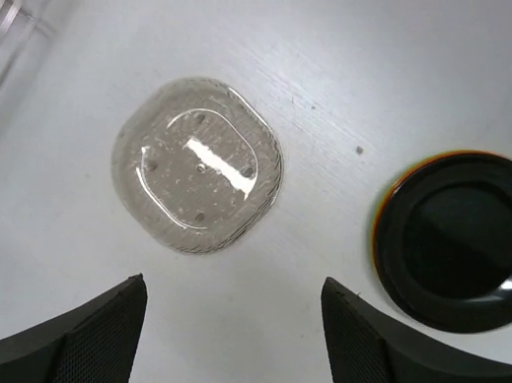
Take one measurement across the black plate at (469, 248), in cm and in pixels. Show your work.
True size: about 15.1 cm
Edges: (468, 152), (468, 332)
Apparent size = 332 - 152 = 180 px
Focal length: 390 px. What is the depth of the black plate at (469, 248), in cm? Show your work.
Distance from the camera = focal length * true size / apparent size = 390 * 15.1 / 180 = 32.7 cm
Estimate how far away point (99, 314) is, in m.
0.103
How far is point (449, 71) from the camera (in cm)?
32.5
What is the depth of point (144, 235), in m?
0.375
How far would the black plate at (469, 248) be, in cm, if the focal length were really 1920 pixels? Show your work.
Distance from the camera = focal length * true size / apparent size = 1920 * 15.1 / 180 = 161.1 cm
